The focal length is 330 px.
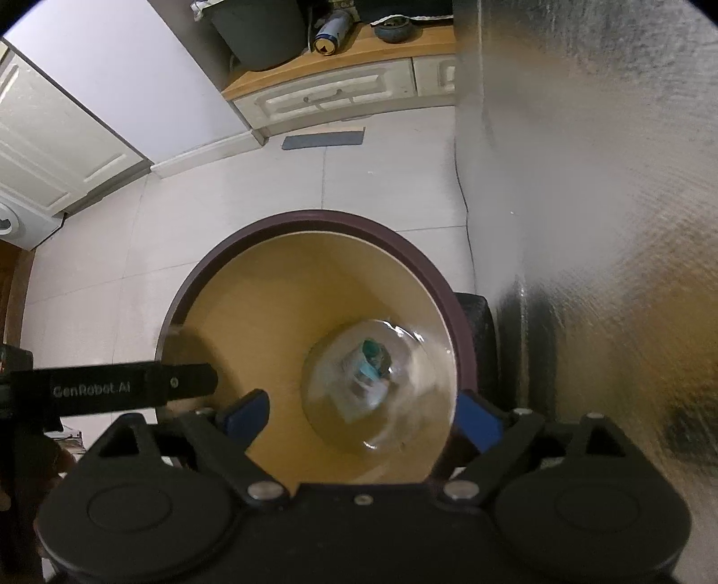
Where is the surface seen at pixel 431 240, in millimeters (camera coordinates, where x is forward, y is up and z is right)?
(723, 160, 144)

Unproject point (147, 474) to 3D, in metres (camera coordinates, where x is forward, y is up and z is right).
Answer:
(0.053, -0.034, -0.045)

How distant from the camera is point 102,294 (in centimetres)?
95.4

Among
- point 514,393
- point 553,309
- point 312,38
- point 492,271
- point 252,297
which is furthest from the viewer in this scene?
point 312,38

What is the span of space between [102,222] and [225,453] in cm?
151.1

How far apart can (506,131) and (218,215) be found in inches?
32.68

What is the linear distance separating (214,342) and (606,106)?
1.065 feet

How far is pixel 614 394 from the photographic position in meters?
0.126

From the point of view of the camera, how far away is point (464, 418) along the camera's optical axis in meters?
0.118

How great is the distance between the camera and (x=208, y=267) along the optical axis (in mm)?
245

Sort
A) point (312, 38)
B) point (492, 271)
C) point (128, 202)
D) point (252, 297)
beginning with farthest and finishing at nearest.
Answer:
point (128, 202) > point (312, 38) > point (492, 271) > point (252, 297)

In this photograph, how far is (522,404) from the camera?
1.000ft

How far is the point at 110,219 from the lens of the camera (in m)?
1.031

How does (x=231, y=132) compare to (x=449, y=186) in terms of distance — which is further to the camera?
(x=231, y=132)

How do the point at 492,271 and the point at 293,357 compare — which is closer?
the point at 293,357

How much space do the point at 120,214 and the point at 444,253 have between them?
47.50 inches

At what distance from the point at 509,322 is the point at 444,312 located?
0.203m

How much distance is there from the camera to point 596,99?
0.105m

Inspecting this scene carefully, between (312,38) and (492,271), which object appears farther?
(312,38)

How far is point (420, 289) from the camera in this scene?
227mm

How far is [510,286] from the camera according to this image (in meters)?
0.354

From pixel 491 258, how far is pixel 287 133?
75.1 centimetres

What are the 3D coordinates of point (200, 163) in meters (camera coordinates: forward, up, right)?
(0.942, 0.496, -0.554)
